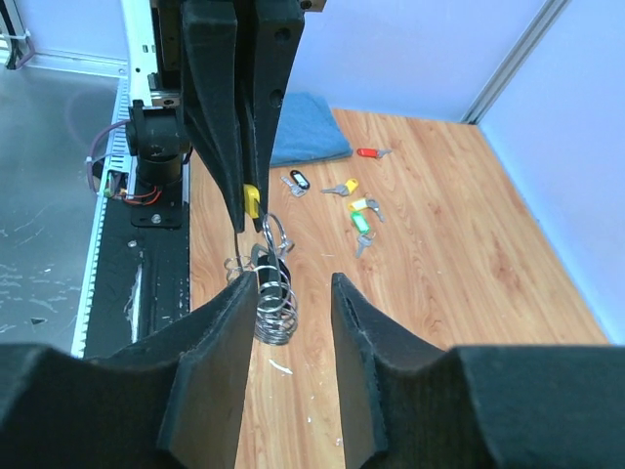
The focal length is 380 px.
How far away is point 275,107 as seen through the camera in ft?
0.648

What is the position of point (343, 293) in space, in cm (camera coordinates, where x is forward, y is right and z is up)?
(11.9, 1.1, -1.9)

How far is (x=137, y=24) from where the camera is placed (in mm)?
437

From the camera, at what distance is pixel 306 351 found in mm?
511

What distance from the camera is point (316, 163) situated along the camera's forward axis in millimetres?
734

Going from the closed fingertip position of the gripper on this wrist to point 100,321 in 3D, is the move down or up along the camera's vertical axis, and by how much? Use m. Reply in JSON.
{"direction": "down", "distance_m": 0.090}

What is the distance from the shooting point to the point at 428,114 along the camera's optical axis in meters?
0.995

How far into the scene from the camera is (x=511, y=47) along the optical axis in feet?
2.848

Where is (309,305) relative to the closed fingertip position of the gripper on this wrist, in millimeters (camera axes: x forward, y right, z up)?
(402, 6, -86)

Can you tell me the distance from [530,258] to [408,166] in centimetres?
30.1

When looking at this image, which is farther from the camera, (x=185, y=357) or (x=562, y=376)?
(x=185, y=357)

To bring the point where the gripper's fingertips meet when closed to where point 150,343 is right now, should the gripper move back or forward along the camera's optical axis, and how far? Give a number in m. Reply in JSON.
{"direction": "back", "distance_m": 0.070}

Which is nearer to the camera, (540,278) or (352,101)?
(540,278)

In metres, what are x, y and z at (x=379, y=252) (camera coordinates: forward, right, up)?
(0.646, 0.119, -0.035)

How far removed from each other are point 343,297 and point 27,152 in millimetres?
650

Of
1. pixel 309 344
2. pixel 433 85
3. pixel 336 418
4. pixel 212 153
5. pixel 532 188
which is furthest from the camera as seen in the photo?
pixel 433 85

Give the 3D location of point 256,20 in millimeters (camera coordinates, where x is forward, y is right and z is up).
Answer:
(163, -23, 92)

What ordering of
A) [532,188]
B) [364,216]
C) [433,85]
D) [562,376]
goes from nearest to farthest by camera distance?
[562,376]
[364,216]
[532,188]
[433,85]

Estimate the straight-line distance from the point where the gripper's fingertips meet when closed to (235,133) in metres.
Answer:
0.091

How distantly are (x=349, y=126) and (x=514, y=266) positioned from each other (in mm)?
437

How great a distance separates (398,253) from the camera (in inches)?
25.84

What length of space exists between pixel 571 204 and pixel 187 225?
74.2 cm

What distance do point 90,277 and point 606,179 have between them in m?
0.878

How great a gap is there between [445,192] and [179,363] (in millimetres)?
792

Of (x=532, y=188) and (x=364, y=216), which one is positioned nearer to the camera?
(x=364, y=216)

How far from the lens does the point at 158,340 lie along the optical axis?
0.268 ft

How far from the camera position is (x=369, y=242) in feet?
2.136
